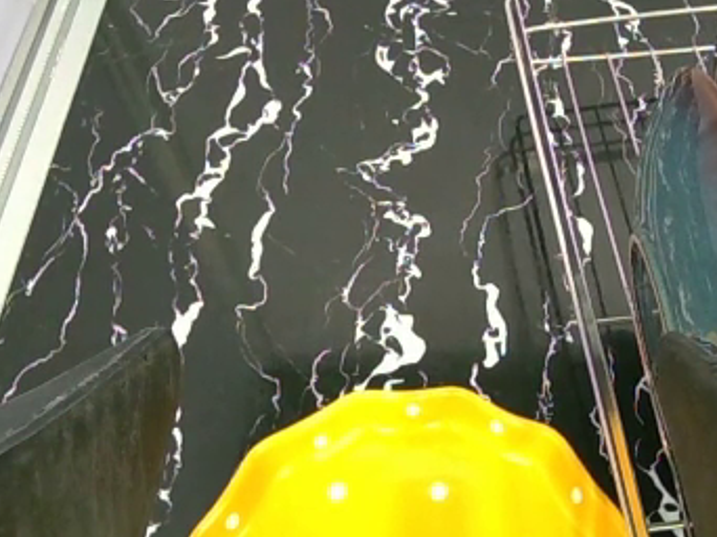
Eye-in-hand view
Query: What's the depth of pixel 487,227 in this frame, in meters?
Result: 0.495
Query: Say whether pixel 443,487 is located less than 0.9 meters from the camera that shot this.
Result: yes
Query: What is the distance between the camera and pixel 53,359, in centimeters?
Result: 48.1
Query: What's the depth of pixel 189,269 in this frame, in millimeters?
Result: 502
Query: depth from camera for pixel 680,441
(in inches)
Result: 5.2
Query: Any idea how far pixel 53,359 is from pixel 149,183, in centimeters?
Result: 12.7
